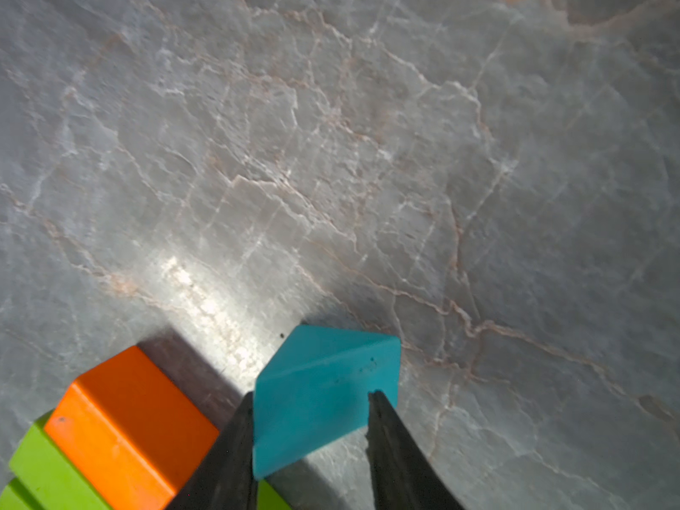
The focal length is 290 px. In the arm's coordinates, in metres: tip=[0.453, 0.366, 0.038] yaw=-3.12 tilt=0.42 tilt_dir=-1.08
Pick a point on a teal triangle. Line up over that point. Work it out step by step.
Teal triangle: pixel (325, 366)
Where the gripper would land: (312, 410)
Error right in the picture ≈ 0.004 m
Error up in the picture ≈ 0.017 m
Picture right, in the arm's axes = (cos(yaw), sin(yaw)) = (cos(-3.12), sin(-3.12)) = (-1.000, -0.022)
Picture up, in the arm's axes = (-sin(yaw), cos(yaw)) = (0.022, -1.000)
Move = error right × picture right + error up × picture up = 0.004 × (-1.000, -0.022) + 0.017 × (0.022, -1.000) = (-0.004, -0.017) m
New position = tip + move = (0.453, 0.366) + (-0.004, -0.017) = (0.449, 0.349) m
Distance to move = √((-0.004)² + (-0.017)²) = 0.017 m
Lined up before the move (within 0.02 m)? 0.017 < 0.02, so yes
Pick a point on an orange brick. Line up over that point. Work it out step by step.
Orange brick: pixel (126, 420)
Where the gripper would land: (312, 410)
Error right in the picture ≈ -0.073 m
Error up in the picture ≈ -0.013 m
Picture right, in the arm's axes = (cos(yaw), sin(yaw)) = (cos(-3.12), sin(-3.12)) = (-1.000, -0.022)
Picture up, in the arm's axes = (-sin(yaw), cos(yaw)) = (0.022, -1.000)
Move = error right × picture right + error up × picture up = -0.073 × (-1.000, -0.022) + (-0.013) × (0.022, -1.000) = (0.073, 0.015) m
New position = tip + move = (0.453, 0.366) + (0.073, 0.015) = (0.526, 0.381) m
Distance to move = √(0.073² + 0.015²) = 0.075 m
Lined up before the move (within 0.02 m)? 0.075 ≥ 0.02, so no
